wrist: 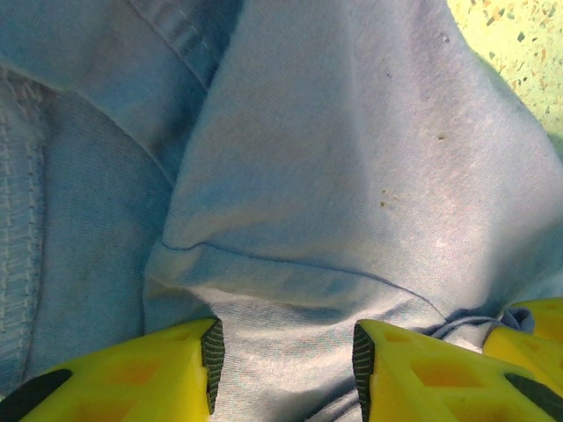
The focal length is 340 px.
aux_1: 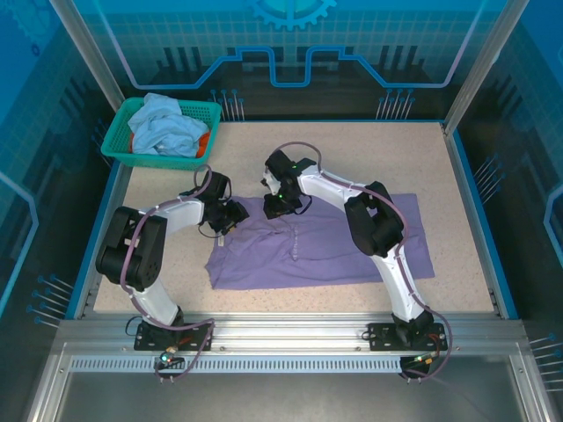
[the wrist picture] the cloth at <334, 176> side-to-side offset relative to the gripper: right 1.2 centimetres
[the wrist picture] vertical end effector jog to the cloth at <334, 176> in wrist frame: up 4.0 centimetres
